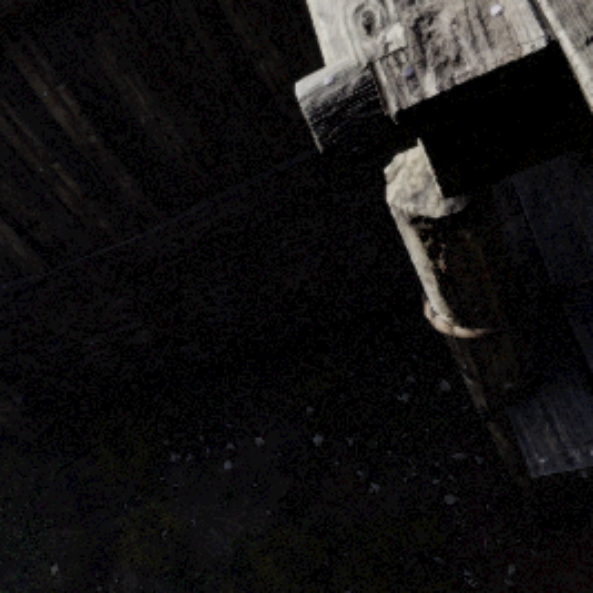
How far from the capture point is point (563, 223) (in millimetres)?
4535

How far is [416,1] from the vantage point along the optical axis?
217 cm

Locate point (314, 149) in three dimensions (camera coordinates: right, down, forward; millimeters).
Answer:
(126, -1183, 5540)

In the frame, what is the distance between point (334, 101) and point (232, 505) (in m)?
5.55

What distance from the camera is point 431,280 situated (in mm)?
3408

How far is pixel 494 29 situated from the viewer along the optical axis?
2043 millimetres

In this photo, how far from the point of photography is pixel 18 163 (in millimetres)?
5214

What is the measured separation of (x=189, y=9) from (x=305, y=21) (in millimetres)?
769

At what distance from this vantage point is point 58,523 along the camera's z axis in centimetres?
773

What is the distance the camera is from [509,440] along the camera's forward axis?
184 inches

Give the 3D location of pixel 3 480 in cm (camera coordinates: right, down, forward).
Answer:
(-343, 210, 825)

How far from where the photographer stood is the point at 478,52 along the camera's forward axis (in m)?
2.04

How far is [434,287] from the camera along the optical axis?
3456 millimetres

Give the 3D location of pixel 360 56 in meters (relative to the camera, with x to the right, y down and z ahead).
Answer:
(0.20, -0.76, 2.19)

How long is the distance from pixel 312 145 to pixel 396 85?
11.4ft
